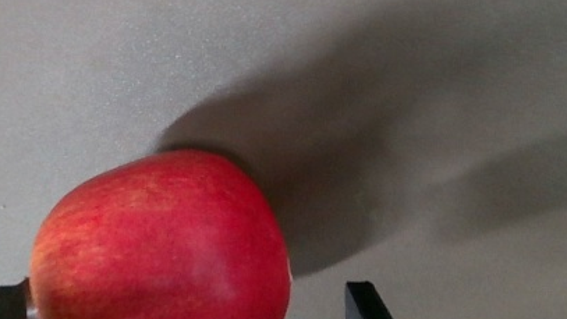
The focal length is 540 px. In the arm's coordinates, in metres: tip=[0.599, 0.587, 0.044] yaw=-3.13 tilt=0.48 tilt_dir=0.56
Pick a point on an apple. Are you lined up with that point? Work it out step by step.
Apple: at (160, 282)
Spot straight below the gripper: (186, 293)
Gap right in the image ≈ 0.003 m
Gap up in the image ≈ 0.021 m
Image right, in the arm's axes = (cos(yaw), sin(yaw)) = (cos(-3.13), sin(-3.13)) = (-1.000, -0.012)
Image up, in the arm's axes = (-sin(yaw), cos(yaw)) = (0.012, -1.000)
Move = gap right * image right + gap up * image up = 0.003 * (-1.000, -0.012) + 0.021 * (0.012, -1.000) = (-0.003, -0.021) m
Target = tip + move = (0.599, 0.587) + (-0.003, -0.021) = (0.596, 0.566) m
Distance to move = sqrt((-0.003)^2 + (-0.021)^2) = 0.021 m
Lined up (within 0.02 m)? 0.021 >= 0.02, so no
